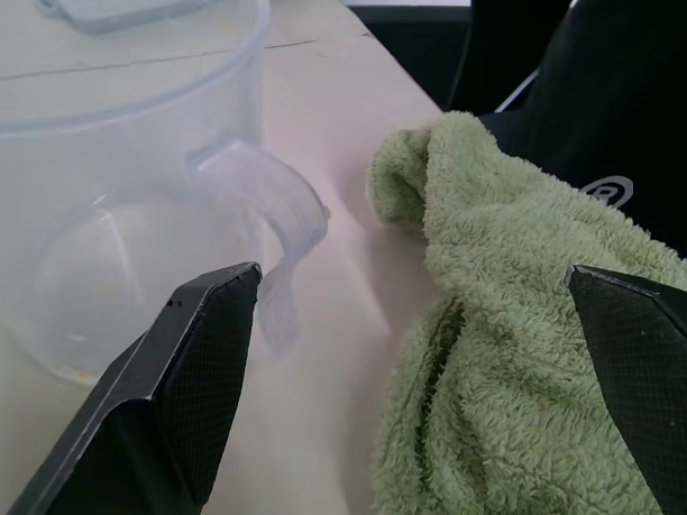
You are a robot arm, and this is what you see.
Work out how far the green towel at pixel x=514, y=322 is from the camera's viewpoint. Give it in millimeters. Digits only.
124
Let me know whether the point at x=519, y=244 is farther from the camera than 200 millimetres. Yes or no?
No.
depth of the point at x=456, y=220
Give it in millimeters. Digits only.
152
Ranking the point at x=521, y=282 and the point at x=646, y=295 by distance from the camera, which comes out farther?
point at x=521, y=282
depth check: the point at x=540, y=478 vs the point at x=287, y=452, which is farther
point at x=287, y=452
